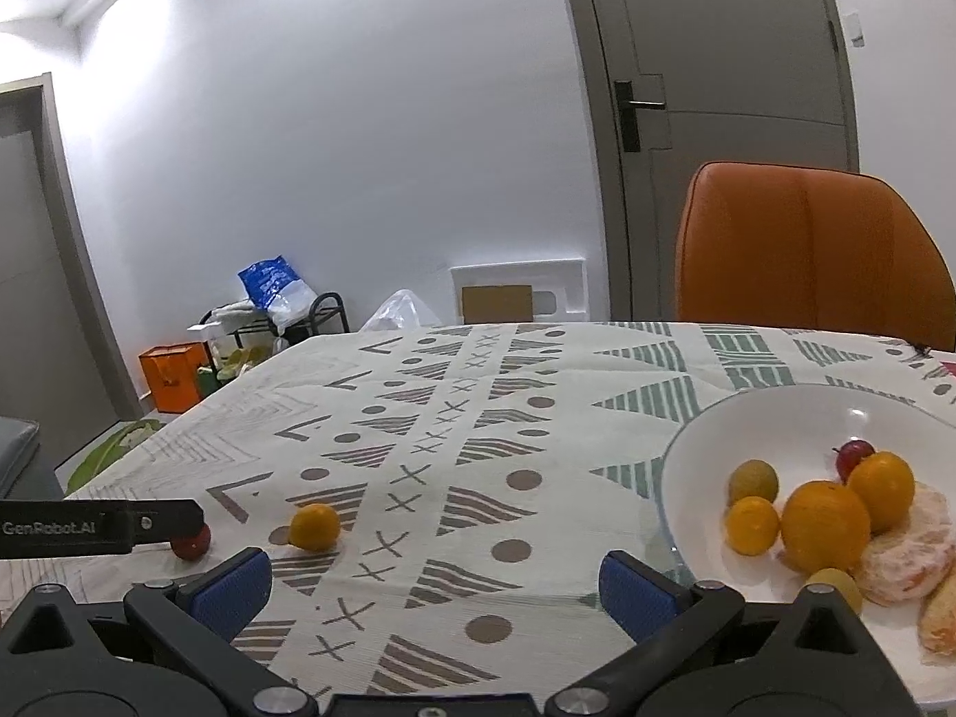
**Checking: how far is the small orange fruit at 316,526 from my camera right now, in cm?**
About 25.1 centimetres

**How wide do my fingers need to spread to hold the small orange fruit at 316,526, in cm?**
About 2.6 centimetres

